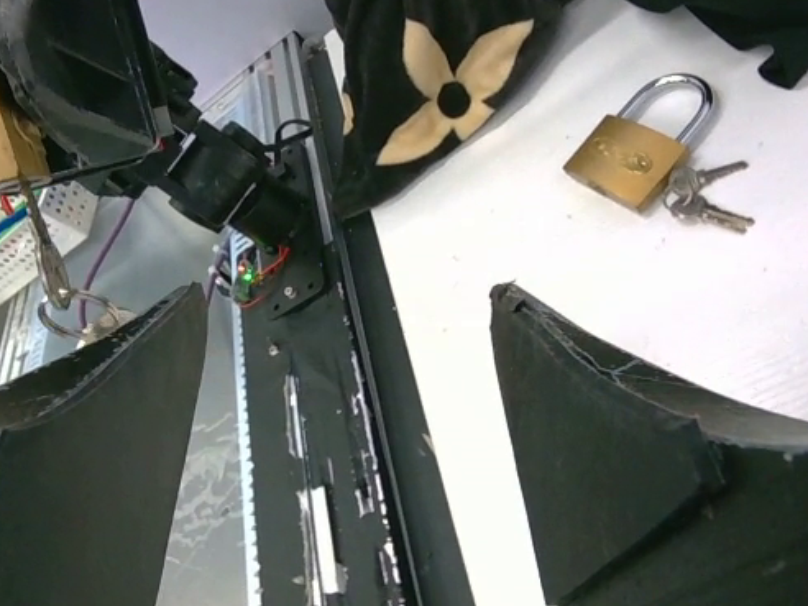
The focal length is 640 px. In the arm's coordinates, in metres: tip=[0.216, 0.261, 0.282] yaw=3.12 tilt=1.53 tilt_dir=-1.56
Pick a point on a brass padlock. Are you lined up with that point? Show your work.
Brass padlock: at (624, 160)
Where the gripper would land if lowered straight down: (658, 510)
Gap right in the picture ≈ 0.040 m (measured parallel to the ground, though from here the point appears left of the landing spot)
Gap up in the picture ≈ 0.208 m
Picture right, in the arm's axes = (cos(yaw), sin(yaw)) = (cos(3.12), sin(3.12)) = (-1.000, 0.022)
Picture up, in the arm's axes = (-sin(yaw), cos(yaw)) = (-0.022, -1.000)
Move = gap right * picture right + gap up * picture up = 0.040 * (-1.000, 0.022) + 0.208 * (-0.022, -1.000) = (-0.045, -0.207) m
New position = tip + move = (0.216, 0.261) + (-0.045, -0.207) = (0.171, 0.054) m
Length of the move = sqrt((-0.045)^2 + (-0.207)^2) = 0.212 m
Lined up (within 0.02 m)? 0.212 >= 0.02, so no
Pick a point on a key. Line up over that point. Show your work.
Key: at (693, 209)
Where the gripper would land if lowered straight down: (658, 510)
Gap right in the picture ≈ 0.067 m
Gap up in the picture ≈ 0.161 m
Picture right, in the arm's axes = (cos(yaw), sin(yaw)) = (cos(3.12), sin(3.12)) = (-1.000, 0.022)
Picture up, in the arm's axes = (-sin(yaw), cos(yaw)) = (-0.022, -1.000)
Move = gap right * picture right + gap up * picture up = 0.067 * (-1.000, 0.022) + 0.161 * (-0.022, -1.000) = (-0.071, -0.160) m
New position = tip + move = (0.216, 0.261) + (-0.071, -0.160) = (0.145, 0.101) m
Length of the move = sqrt((-0.071)^2 + (-0.160)^2) = 0.175 m
Lined up before the move (within 0.02 m)? 0.175 >= 0.02, so no
